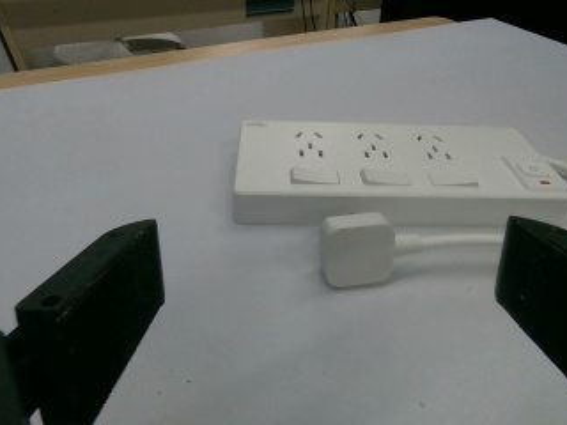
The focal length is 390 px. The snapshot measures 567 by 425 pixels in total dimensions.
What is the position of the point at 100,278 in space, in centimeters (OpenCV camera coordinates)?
(-3.5, 1.3, 7.4)

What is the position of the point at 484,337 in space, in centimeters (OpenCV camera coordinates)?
(9.8, 6.1, 18.5)

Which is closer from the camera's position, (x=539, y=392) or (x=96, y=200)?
(x=539, y=392)

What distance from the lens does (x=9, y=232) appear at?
22.2 cm

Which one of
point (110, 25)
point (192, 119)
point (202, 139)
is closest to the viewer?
point (202, 139)

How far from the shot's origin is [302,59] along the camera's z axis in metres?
0.444

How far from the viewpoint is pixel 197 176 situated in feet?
0.887

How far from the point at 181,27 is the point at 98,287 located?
1506 mm

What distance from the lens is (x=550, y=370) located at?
0.173 metres

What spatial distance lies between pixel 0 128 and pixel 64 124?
1.84 inches

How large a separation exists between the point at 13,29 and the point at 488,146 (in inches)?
52.87

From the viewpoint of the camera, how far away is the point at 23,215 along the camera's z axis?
0.766 feet

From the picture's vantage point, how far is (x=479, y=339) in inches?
7.24

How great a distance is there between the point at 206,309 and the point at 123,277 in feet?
0.373

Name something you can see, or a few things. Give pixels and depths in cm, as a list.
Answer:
- plug (358, 248): 19.2 cm

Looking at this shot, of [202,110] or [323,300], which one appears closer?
[323,300]

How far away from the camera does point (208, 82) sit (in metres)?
0.385

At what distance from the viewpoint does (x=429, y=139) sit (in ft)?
0.901
